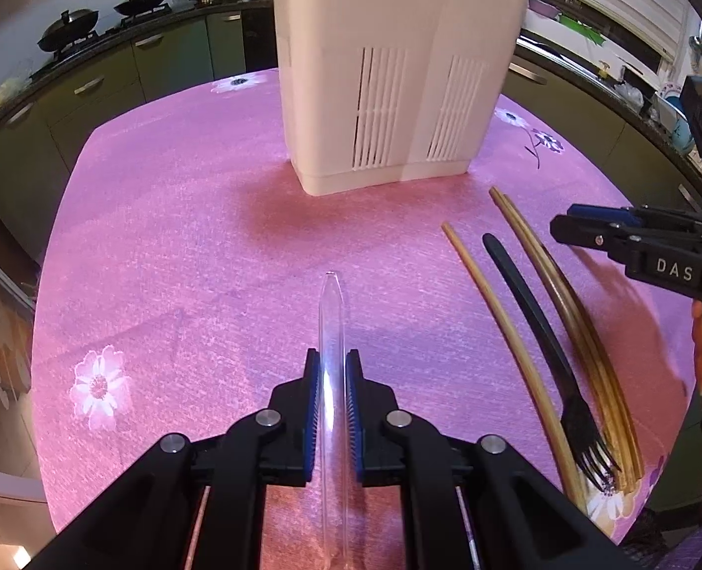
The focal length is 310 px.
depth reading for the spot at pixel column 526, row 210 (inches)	8
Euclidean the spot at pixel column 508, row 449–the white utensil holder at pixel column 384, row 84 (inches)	6
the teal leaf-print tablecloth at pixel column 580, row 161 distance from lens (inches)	not in frame
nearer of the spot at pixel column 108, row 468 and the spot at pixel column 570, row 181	spot at pixel column 108, row 468
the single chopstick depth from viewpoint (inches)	6
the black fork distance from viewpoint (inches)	6
